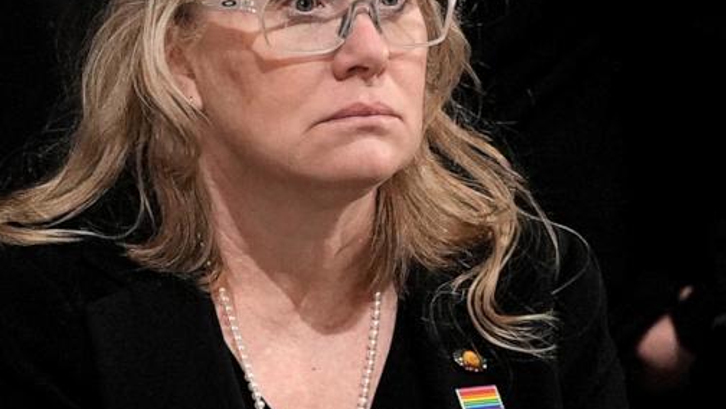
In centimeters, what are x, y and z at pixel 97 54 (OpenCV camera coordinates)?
(-34, -19, 617)

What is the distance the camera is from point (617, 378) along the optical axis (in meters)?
6.19

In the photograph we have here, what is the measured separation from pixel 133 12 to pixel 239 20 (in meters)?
0.35

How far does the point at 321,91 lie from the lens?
566 cm

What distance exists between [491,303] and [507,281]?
99 millimetres

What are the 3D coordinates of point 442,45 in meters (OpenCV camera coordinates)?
(0.10, -0.21, 6.28)

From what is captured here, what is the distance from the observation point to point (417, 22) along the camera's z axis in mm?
5845

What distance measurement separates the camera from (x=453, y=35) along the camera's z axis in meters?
6.28

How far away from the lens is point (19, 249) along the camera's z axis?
5.82m

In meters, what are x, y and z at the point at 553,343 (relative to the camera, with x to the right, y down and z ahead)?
(0.24, 0.18, 6.03)

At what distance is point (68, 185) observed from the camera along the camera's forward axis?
19.9 feet

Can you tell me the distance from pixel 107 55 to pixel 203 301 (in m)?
0.45

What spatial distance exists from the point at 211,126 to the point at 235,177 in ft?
0.24

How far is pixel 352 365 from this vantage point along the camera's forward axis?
234 inches

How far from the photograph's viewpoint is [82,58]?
673cm

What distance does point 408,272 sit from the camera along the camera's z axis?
6.08 meters

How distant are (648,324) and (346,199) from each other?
172 centimetres

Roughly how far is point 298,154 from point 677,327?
6.10 ft
